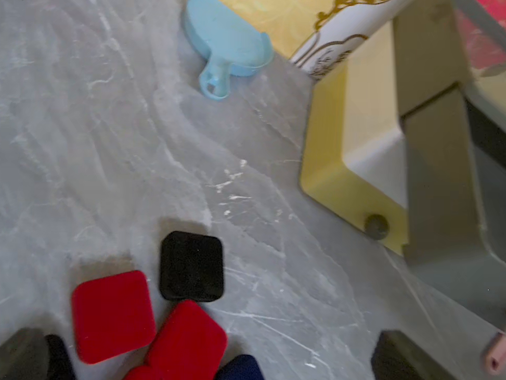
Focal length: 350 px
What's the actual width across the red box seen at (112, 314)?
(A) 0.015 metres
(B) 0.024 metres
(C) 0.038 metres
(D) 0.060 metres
(D) 0.060 metres
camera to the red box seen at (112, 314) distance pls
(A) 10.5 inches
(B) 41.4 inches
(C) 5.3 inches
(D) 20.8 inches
(A) 10.5 inches
